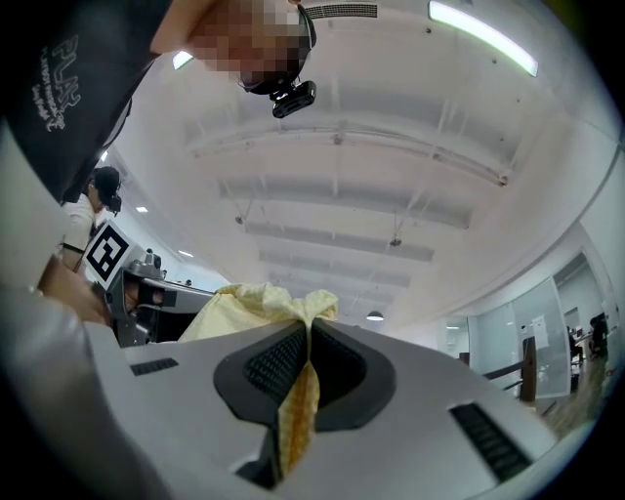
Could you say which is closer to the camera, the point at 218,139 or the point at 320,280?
the point at 218,139

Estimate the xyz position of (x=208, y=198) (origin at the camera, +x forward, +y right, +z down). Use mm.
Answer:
(3331, -2734, -1292)

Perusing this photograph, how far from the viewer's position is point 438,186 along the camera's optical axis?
203.8 centimetres

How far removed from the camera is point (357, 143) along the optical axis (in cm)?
184.0

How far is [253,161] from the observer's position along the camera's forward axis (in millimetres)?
2655

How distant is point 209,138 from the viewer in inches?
82.35

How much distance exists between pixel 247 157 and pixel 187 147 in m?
1.480

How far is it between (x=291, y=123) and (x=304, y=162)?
0.771 meters

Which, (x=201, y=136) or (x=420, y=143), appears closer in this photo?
(x=420, y=143)

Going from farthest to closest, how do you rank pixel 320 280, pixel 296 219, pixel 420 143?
1. pixel 320 280
2. pixel 296 219
3. pixel 420 143

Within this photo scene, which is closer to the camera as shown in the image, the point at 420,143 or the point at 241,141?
the point at 420,143

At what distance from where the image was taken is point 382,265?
4.296 meters

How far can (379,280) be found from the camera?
195.02 inches

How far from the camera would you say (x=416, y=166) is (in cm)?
194.5

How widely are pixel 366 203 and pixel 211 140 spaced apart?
10.931ft

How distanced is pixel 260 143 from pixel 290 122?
716mm

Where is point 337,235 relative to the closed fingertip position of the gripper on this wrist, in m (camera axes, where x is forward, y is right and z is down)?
(3.801, 0.690, -0.367)

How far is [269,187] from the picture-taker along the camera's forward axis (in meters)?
3.148

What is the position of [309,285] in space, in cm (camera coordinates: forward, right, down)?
(637.0, -12.6, 168.3)

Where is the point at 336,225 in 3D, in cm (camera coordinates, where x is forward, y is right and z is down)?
(358.5, 60.5, -55.5)

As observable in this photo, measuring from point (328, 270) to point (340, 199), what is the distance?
2950 mm

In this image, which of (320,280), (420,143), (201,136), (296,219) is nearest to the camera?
(420,143)

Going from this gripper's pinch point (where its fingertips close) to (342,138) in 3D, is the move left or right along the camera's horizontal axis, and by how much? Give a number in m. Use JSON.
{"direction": "right", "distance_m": 0.451}

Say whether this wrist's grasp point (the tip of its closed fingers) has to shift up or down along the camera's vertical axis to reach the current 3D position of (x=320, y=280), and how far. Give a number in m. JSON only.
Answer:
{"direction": "down", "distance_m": 1.286}

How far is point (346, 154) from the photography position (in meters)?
2.174

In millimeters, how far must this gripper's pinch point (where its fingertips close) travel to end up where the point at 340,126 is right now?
2363

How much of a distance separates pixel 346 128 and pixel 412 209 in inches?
79.56
